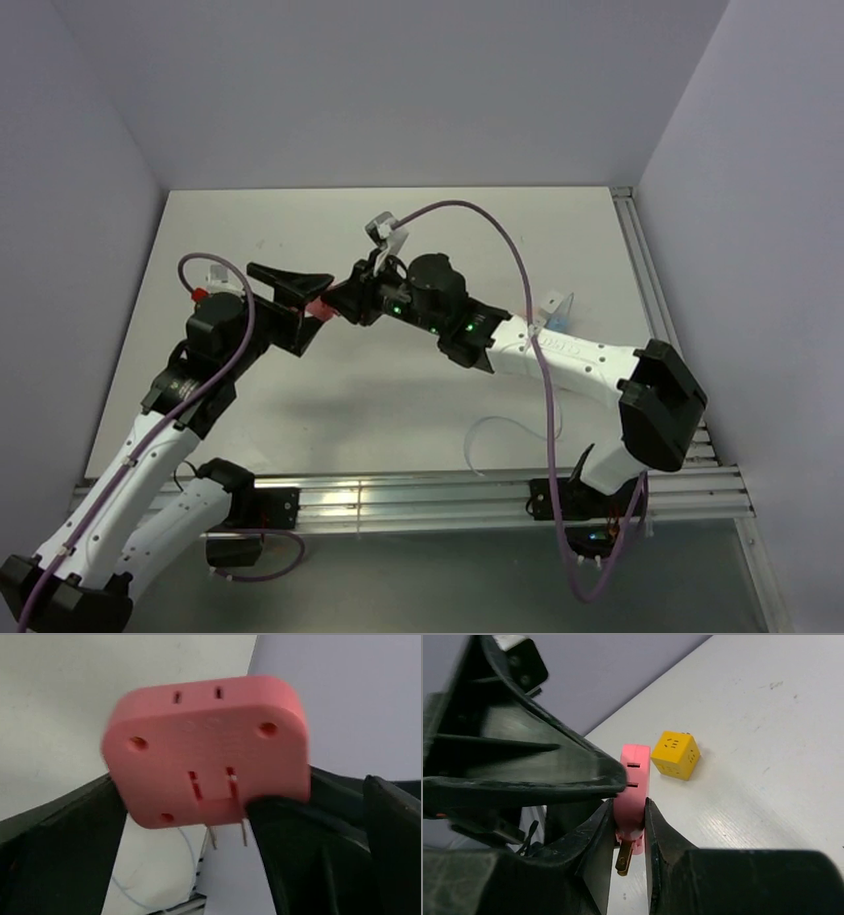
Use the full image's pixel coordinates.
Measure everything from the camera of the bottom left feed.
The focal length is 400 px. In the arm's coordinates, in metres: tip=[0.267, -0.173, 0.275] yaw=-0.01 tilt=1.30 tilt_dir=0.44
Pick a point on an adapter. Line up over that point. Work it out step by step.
Adapter: pixel (202, 747)
Where the gripper would land: (246, 781)
Error right in the picture: about -0.022 m
Error up in the picture: about 0.024 m
Picture right, in the arm's axes = (cos(yaw), sin(yaw)) = (cos(-0.01), sin(-0.01)) = (1.000, -0.010)
Picture up, in the arm's axes = (-sin(yaw), cos(yaw)) = (0.010, 1.000)
Move = error right * picture right + error up * picture up = -0.022 * (1.000, -0.010) + 0.024 * (0.010, 1.000) = (-0.022, 0.024) m
Goal = tip + move = (0.267, -0.173) + (-0.022, 0.024) = (0.245, -0.149) m
Distance to move = sqrt((-0.022)^2 + 0.024^2) = 0.033 m
Lined up to begin with (within 0.02 m)? 0.033 >= 0.02, so no
